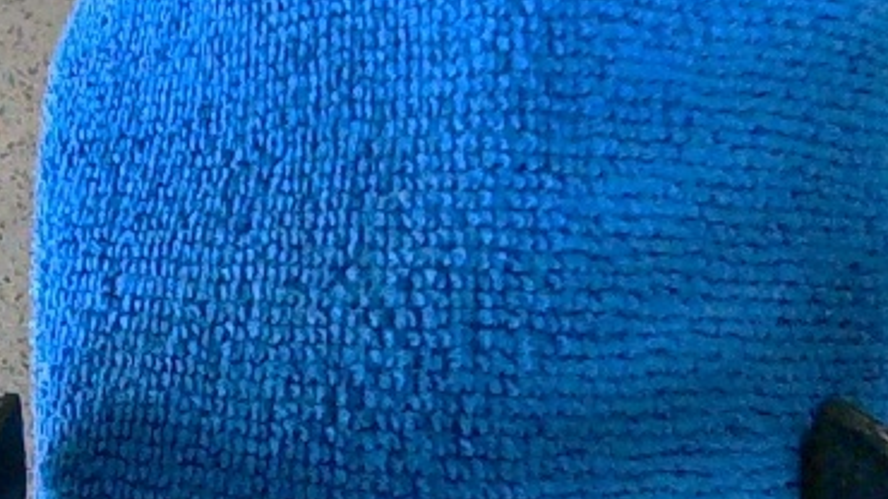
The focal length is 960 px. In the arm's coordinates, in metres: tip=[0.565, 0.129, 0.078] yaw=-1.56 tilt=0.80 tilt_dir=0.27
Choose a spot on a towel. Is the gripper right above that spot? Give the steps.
Towel: at (486, 197)
Where the gripper would land: (399, 436)
Offset right in the picture ≈ 0.010 m
Offset up in the picture ≈ 0.021 m
Picture right, in the arm's axes = (cos(yaw), sin(yaw)) = (cos(-1.56), sin(-1.56)) = (0.011, -1.000)
Picture up, in the arm's axes = (-sin(yaw), cos(yaw)) = (1.000, 0.011)
Move = offset right × picture right + offset up × picture up = 0.010 × (0.011, -1.000) + 0.021 × (1.000, 0.011) = (0.021, -0.010) m
Goal = tip + move = (0.565, 0.129) + (0.021, -0.010) = (0.586, 0.119) m
Length of the move = √(0.021² + (-0.010)²) = 0.023 m
Lined up (within 0.02 m)? 0.023 ≥ 0.02, so no
